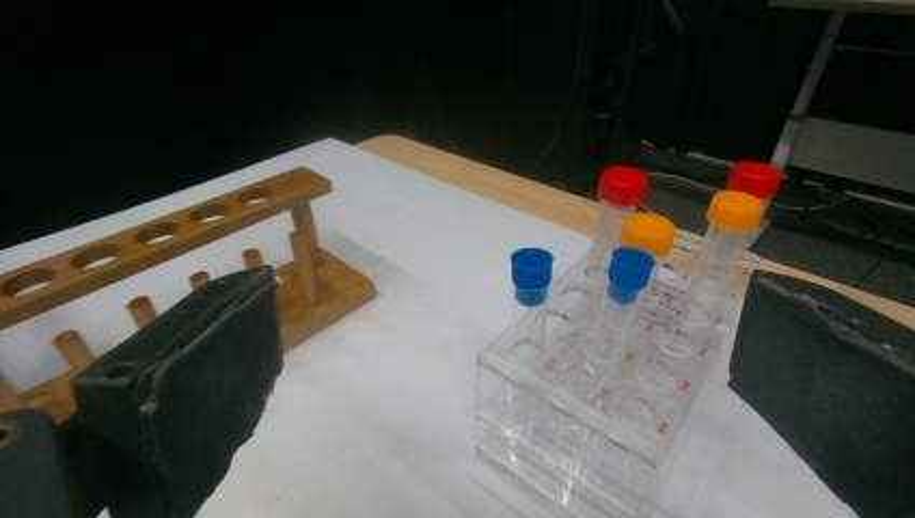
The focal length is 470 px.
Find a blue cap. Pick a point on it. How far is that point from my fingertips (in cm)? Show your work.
Where the fingertips would meet: at (493, 285), depth ~ 11.2 cm
Blue cap: at (633, 262), depth ~ 18.0 cm
Ahead = object depth - fingertip depth = 18.0 - 11.2 = 6.8 cm
Right of the fingertips ~ 5.9 cm
Down from the fingertips ~ -0.5 cm
Total distance = sqrt(ahead**2 + right**2 + down**2) = sqrt(6.8**2 + 5.9**2 + (-0.5)**2) = 9.0 cm
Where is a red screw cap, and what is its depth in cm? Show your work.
Location: (624, 180)
Opposite edges: (598, 186), (646, 186)
Size in the image = 646 - 598 = 48 px
Actual size ~ 2.1 cm
Depth = focal length * actual size / size in the image = 470 * 2.1 / 48 = 20.6 cm
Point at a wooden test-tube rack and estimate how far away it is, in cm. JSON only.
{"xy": [322, 288], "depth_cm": 33.3}
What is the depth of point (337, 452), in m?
0.244
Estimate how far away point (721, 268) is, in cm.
22.4
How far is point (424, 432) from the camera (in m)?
0.253
